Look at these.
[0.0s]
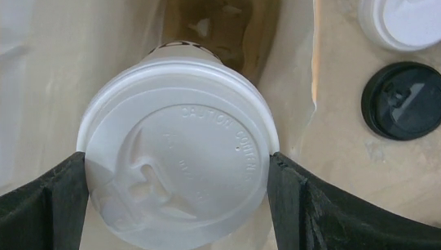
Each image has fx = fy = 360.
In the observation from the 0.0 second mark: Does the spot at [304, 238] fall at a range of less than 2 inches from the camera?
No

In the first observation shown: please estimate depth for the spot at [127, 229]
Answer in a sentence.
Its depth is about 5.9 inches.

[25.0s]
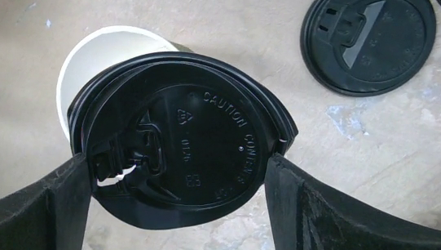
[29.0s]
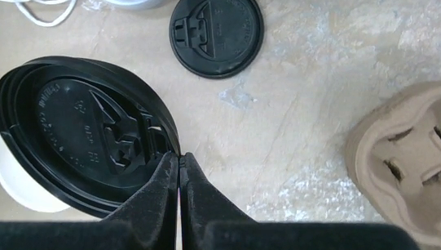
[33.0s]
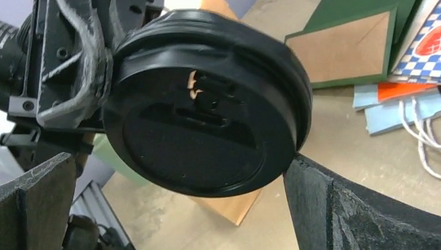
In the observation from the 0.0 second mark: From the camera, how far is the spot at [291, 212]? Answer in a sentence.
It's roughly 4.7 inches from the lens.

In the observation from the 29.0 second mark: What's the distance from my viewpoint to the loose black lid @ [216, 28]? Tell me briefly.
Looks like 12.8 inches.

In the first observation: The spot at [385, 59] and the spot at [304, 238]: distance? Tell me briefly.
Best guess: 14.6 inches.

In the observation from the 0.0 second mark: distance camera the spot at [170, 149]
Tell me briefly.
Roughly 5.6 inches from the viewpoint.

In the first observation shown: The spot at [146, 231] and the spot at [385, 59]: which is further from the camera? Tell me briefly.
the spot at [385, 59]

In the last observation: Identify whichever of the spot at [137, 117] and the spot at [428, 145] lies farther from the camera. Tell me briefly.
Looks like the spot at [428, 145].

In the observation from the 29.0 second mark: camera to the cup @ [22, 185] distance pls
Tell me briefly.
Depth: 10.9 inches.

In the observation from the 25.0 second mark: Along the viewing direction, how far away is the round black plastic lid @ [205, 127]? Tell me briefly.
Somewhere near 5.6 inches.

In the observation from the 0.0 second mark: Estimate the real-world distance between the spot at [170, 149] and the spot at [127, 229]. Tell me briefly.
Approximately 1.6 inches.

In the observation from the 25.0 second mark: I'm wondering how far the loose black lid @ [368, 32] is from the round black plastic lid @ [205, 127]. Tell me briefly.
Just about 6.8 inches.

